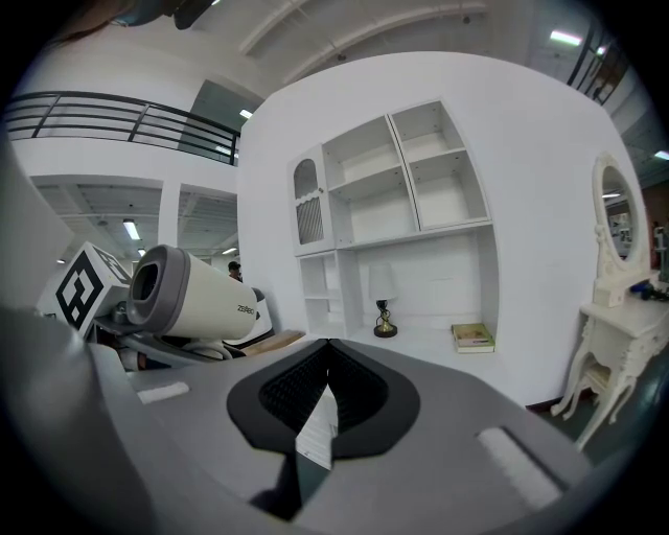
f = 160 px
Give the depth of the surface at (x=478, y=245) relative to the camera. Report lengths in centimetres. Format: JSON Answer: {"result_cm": 62.3}
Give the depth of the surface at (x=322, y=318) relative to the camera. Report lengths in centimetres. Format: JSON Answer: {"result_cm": 104.7}
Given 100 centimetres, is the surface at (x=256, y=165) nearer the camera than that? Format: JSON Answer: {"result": false}
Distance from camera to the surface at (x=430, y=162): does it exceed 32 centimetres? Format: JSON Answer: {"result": true}
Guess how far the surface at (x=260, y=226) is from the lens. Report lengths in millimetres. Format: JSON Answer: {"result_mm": 1577}
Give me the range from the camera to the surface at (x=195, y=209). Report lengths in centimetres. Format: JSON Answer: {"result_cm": 226.8}
